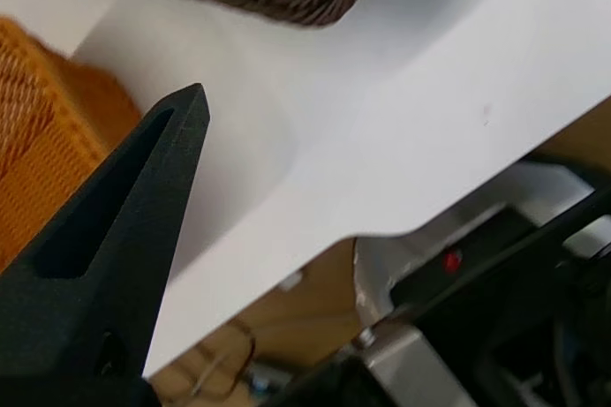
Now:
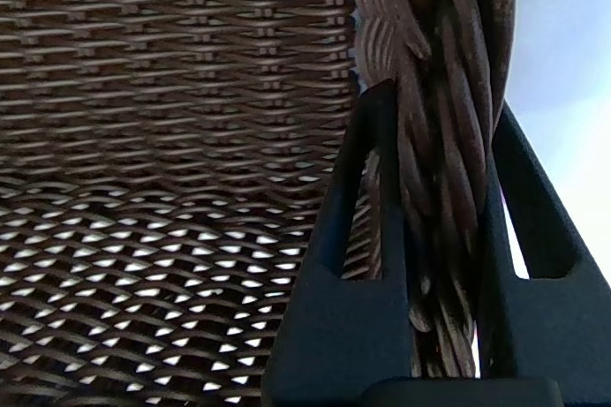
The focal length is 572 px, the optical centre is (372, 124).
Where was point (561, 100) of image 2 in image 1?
out of view
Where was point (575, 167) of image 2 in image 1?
[464, 2]
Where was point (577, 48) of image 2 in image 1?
out of view
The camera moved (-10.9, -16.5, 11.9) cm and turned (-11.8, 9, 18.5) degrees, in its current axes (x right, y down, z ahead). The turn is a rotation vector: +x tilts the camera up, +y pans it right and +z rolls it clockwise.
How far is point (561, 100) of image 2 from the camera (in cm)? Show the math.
In image 1: out of view, so can't triangulate
Estimated depth ≈ 19.9 cm
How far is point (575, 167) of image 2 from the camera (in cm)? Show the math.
In image 1: (464, 2)
Lens distortion: small
With the camera's turn undone = (464, 2) rotated by (11.8, -9, -18.5) degrees = (312, -136)
Parallax in y = -136 − 167 = -303 px
Pixels from centre = -136 − 124 = -260 px
Depth = (focal length × move down − pixels from centre × move ahead) / parallax = (572 × (-16.5) − (-260) × 11.9) / (-303) = (-9438 − (-3094)) / (-303) = -6344 / (-303) = 20.9 cm
